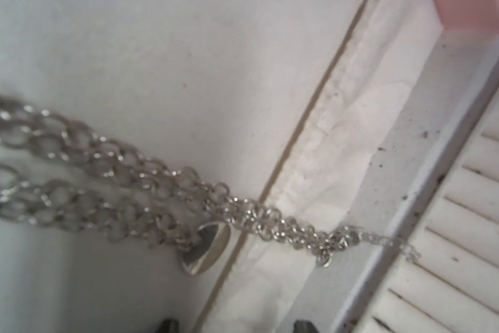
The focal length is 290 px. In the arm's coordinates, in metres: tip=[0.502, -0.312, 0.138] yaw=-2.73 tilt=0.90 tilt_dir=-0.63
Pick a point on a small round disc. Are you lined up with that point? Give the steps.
Small round disc: pixel (205, 247)
Where the gripper would land, going straight down: (278, 300)
Error right in the picture ≈ -0.003 m
Error up in the picture ≈ 0.021 m
Picture right, in the arm's axes = (cos(yaw), sin(yaw)) = (cos(-2.73), sin(-2.73)) = (-0.916, -0.400)
Picture up, in the arm's axes = (-sin(yaw), cos(yaw)) = (0.400, -0.916)
Move = error right × picture right + error up × picture up = -0.003 × (-0.916, -0.400) + 0.021 × (0.400, -0.916) = (0.011, -0.018) m
Target = tip + move = (0.502, -0.312) + (0.011, -0.018) = (0.513, -0.330) m
Length of the move = √(0.011² + (-0.018)²) = 0.021 m
Lined up (within 0.02 m)? 0.021 ≥ 0.02, so no
